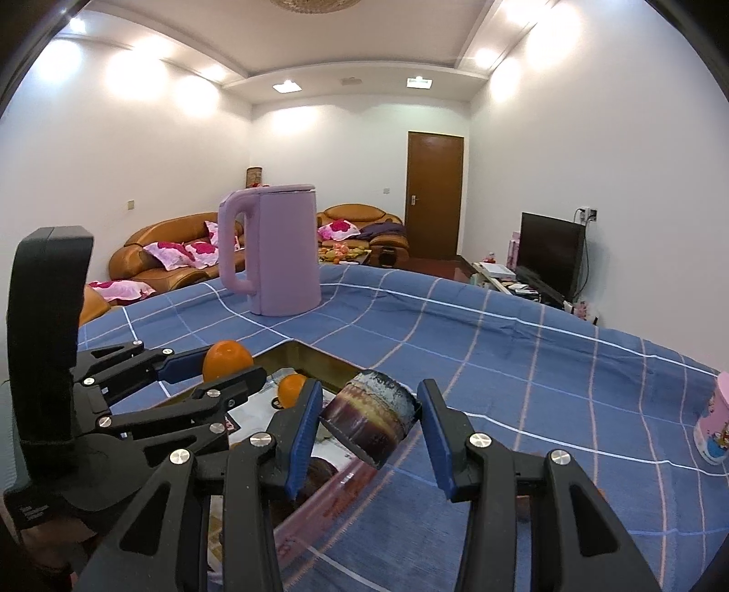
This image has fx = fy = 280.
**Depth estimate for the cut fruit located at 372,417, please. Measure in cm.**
9.7 centimeters

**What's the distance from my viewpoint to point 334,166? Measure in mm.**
3910 millimeters

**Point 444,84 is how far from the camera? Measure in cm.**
283.2 centimeters

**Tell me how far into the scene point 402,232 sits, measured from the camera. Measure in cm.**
357.5 centimeters

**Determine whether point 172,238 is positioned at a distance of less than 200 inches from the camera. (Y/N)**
Y

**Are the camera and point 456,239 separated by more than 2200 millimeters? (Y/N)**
Y

